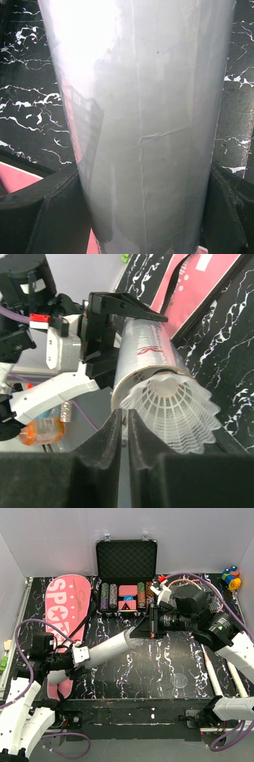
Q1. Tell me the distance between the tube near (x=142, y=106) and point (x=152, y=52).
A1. 1.5 cm

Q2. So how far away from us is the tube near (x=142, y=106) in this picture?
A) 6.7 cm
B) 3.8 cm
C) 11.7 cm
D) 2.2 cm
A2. A) 6.7 cm

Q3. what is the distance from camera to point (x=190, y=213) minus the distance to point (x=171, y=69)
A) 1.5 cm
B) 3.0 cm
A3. B) 3.0 cm

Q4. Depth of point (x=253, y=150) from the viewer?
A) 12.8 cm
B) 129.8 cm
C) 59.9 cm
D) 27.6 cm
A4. D) 27.6 cm

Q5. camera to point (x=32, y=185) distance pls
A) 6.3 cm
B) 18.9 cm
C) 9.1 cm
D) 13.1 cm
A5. C) 9.1 cm

